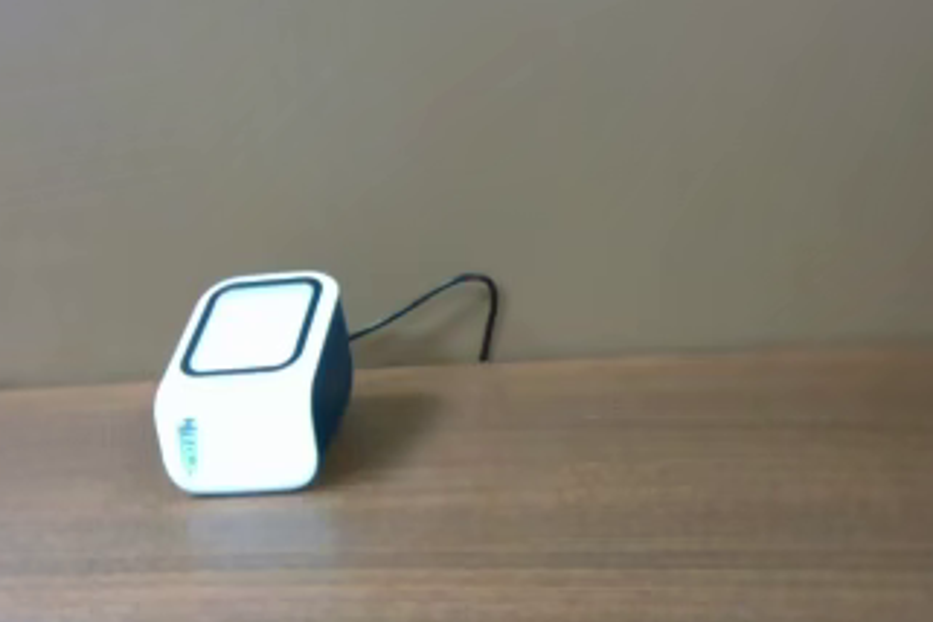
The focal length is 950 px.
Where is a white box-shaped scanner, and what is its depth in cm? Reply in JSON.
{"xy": [257, 376], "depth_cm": 50.4}
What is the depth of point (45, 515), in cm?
51.8
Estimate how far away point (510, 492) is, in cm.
48.5
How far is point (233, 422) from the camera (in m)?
0.500
